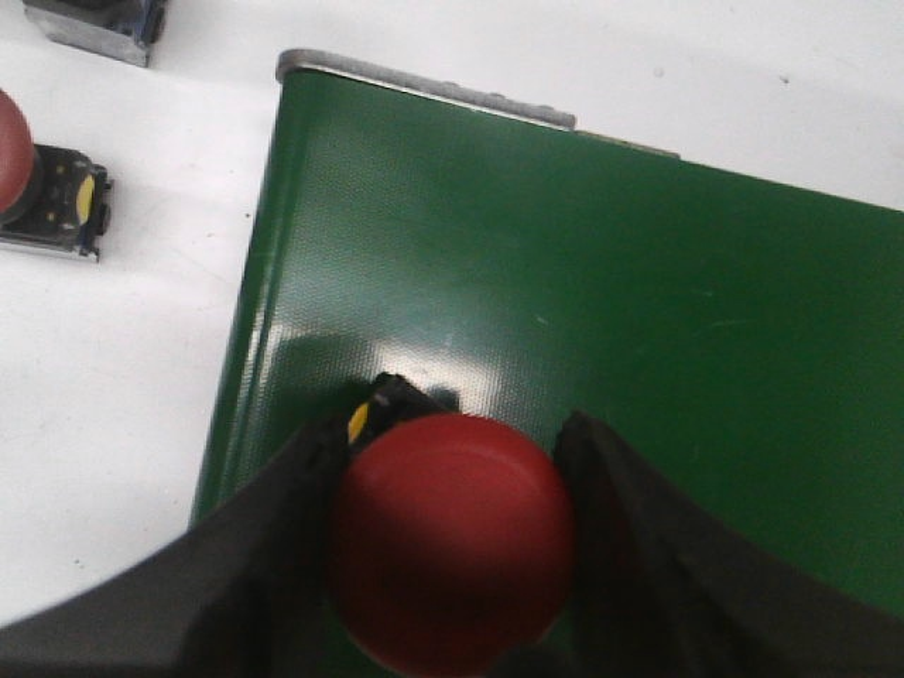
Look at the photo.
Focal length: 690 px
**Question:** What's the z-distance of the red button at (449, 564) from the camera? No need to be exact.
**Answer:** approx. 10 centimeters

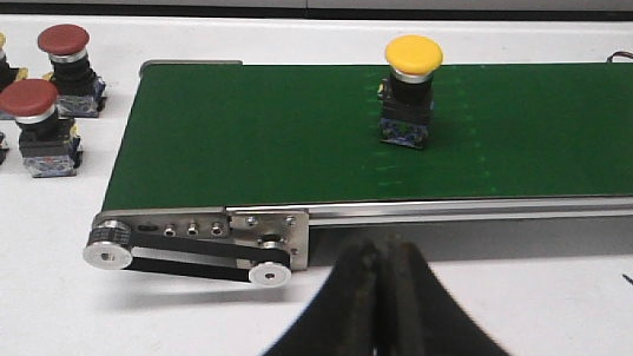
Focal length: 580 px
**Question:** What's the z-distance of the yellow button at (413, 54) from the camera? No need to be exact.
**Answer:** approx. 39 centimeters

